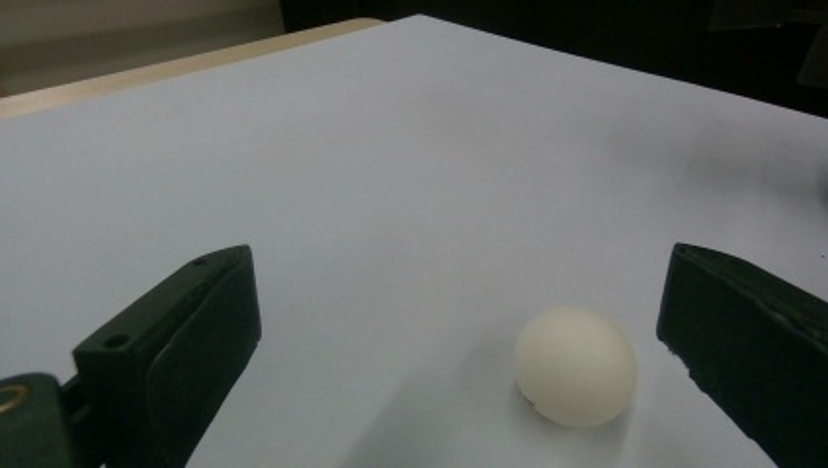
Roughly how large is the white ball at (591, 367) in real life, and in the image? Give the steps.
Real span ≈ 3.9 cm
Edge pixels: (516, 367), (635, 367)
Span in the image = 635 - 516 = 119 px
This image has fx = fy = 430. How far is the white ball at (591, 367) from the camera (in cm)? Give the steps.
Distance from the camera = focal length · real span / span in the image = 430 · 3.9 / 119 = 14.1 cm
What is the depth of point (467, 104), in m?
0.361
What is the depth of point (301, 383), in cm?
16.0
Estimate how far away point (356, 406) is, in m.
0.154
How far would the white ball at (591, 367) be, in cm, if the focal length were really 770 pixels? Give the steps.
Distance from the camera = focal length · real span / span in the image = 770 · 3.9 / 119 = 25.2 cm
